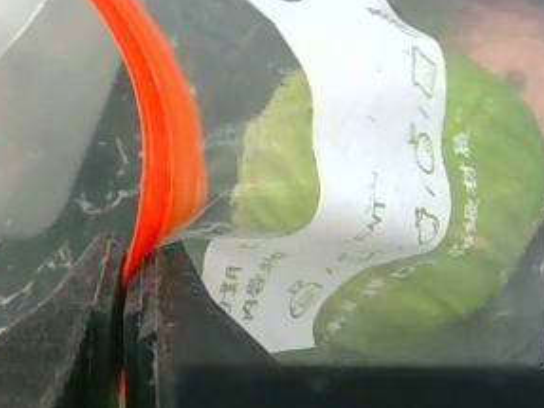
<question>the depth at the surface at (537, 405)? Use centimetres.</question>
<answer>3.5cm</answer>
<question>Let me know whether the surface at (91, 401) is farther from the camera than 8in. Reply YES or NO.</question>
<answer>NO</answer>
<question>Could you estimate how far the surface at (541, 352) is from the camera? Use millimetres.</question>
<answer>362mm</answer>
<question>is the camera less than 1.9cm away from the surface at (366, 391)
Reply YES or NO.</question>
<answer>NO</answer>
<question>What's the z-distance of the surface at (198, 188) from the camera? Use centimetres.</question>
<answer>12.8cm</answer>
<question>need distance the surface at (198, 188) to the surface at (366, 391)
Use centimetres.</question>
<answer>9.4cm</answer>
